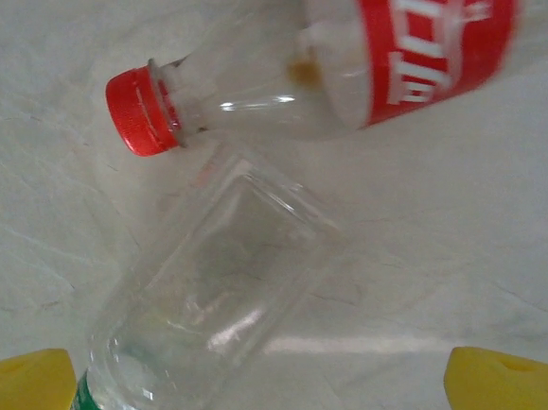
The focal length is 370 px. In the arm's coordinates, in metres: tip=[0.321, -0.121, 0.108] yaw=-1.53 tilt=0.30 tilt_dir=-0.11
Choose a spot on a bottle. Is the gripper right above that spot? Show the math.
Bottle: pixel (247, 243)
Where the gripper would land: (248, 270)
Offset right in the picture ≈ 0.000 m
Offset up in the picture ≈ 0.014 m
Picture right, in the arm's axes = (cos(yaw), sin(yaw)) = (cos(-1.53), sin(-1.53)) = (0.041, -0.999)
Picture up, in the arm's axes = (-sin(yaw), cos(yaw)) = (0.999, 0.041)
Move = offset right * picture right + offset up * picture up = 0.000 * (0.041, -0.999) + 0.014 * (0.999, 0.041) = (0.014, 0.001) m
New position = tip + move = (0.321, -0.121) + (0.014, 0.001) = (0.335, -0.120) m
Distance to move = sqrt(0.014^2 + 0.001^2) = 0.014 m
Lined up (within 0.02 m)? 0.014 < 0.02, so yes
